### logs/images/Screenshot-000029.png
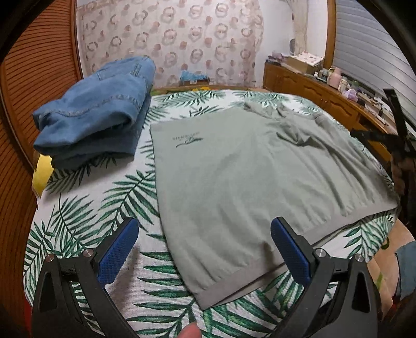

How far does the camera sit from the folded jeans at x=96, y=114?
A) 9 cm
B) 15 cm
B)

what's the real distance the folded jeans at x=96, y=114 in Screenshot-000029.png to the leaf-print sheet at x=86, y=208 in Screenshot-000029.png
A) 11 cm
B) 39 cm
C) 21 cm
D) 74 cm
A)

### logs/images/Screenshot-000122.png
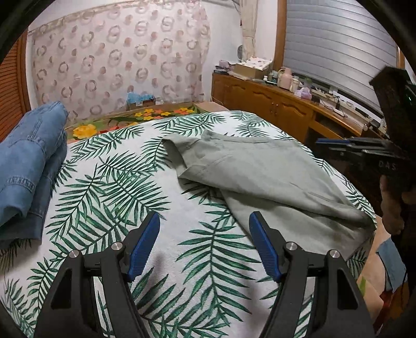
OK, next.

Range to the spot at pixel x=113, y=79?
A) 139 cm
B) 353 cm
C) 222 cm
A)

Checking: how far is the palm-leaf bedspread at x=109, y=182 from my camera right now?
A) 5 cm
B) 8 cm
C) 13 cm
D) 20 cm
D)

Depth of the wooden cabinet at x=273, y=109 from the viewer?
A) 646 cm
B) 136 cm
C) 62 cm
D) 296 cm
B)

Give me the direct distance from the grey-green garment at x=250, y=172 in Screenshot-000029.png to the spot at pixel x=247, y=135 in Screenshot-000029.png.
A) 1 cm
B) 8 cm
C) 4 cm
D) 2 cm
B)

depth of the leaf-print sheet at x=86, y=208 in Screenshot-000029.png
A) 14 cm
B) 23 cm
A)

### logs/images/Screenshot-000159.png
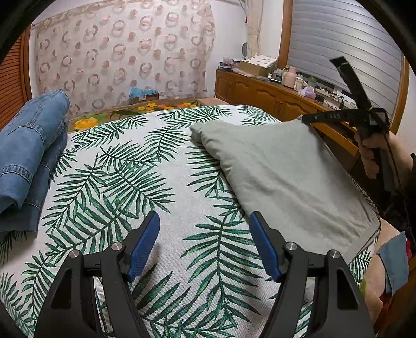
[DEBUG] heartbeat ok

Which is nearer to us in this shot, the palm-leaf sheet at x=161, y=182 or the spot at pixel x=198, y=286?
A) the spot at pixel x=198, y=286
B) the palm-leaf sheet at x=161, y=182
A)

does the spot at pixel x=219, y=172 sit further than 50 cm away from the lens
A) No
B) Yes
A)

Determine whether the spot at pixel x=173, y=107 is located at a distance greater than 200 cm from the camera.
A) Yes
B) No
B)

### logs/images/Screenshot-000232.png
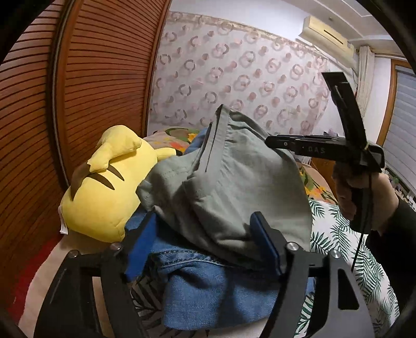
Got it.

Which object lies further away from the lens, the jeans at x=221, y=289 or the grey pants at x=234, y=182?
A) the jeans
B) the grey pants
B)

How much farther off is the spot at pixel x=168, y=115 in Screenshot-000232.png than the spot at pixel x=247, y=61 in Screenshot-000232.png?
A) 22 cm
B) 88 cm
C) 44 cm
C)

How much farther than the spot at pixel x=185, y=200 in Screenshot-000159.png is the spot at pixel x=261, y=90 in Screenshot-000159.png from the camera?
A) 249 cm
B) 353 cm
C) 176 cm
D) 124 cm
D)

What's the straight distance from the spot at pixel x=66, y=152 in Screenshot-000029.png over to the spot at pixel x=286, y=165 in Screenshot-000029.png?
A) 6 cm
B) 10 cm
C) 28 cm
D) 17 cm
C)

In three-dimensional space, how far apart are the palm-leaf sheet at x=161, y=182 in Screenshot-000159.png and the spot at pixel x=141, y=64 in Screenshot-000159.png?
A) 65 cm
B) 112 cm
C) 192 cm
C)

